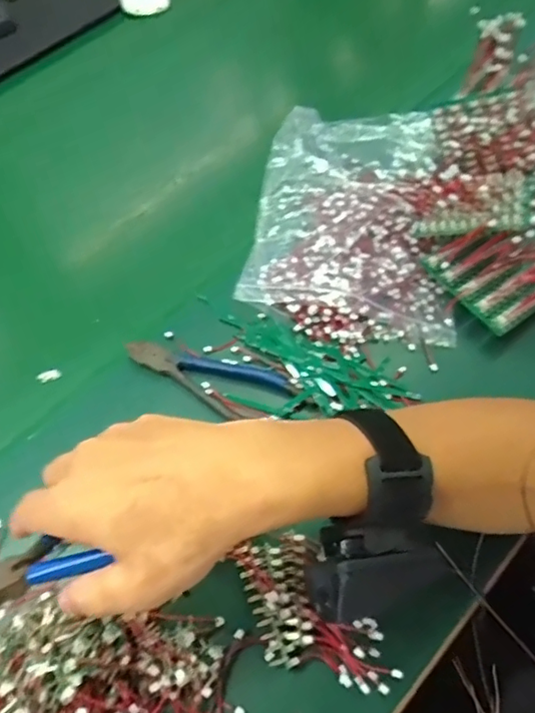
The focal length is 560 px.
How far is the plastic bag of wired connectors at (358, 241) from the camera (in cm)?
47.3
